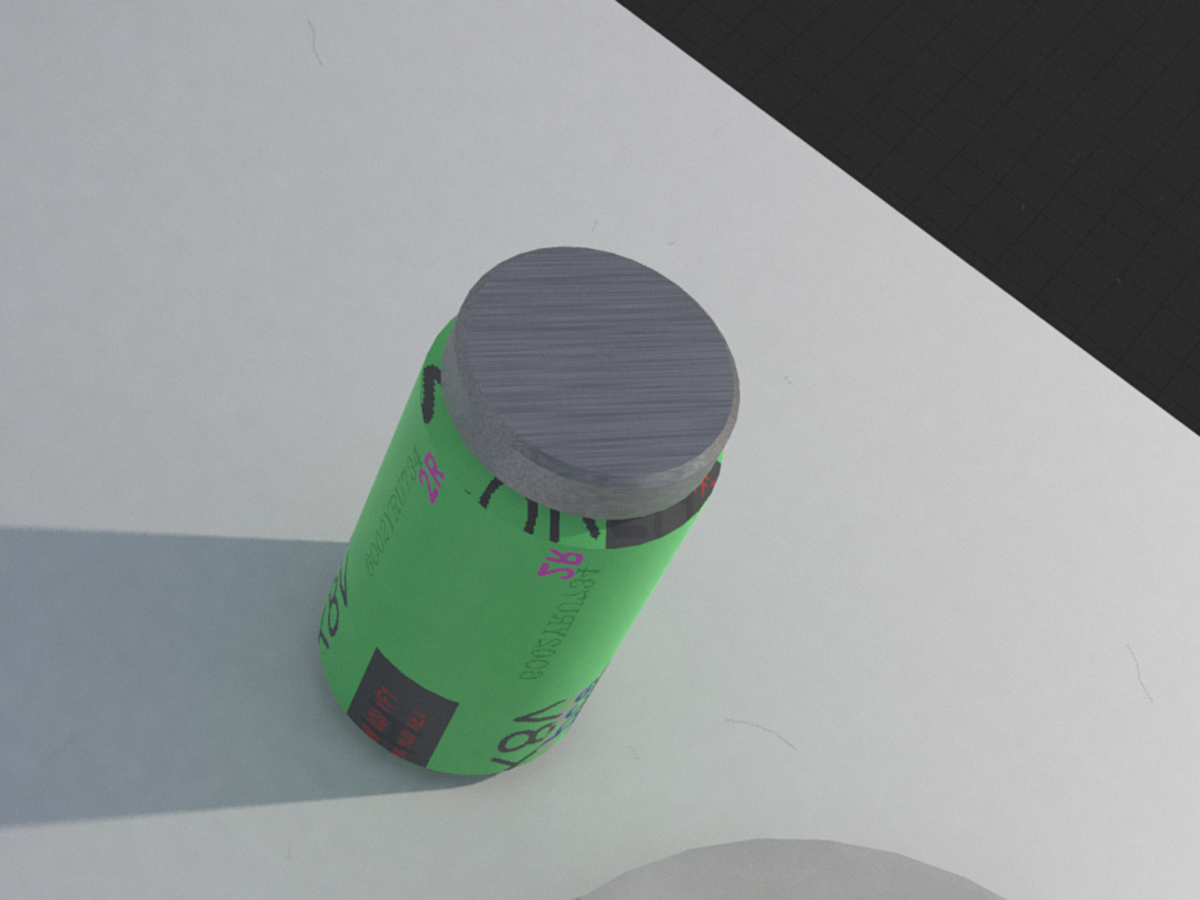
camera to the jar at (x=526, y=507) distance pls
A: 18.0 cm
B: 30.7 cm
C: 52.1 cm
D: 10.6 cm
C
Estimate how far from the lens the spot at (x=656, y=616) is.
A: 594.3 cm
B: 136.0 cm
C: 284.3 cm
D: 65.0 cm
D
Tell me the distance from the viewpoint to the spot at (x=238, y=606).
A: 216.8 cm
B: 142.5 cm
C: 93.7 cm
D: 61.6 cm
D
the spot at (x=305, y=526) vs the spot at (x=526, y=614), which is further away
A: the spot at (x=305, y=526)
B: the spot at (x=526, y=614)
A
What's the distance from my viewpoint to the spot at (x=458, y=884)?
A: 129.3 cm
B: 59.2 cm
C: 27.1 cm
B
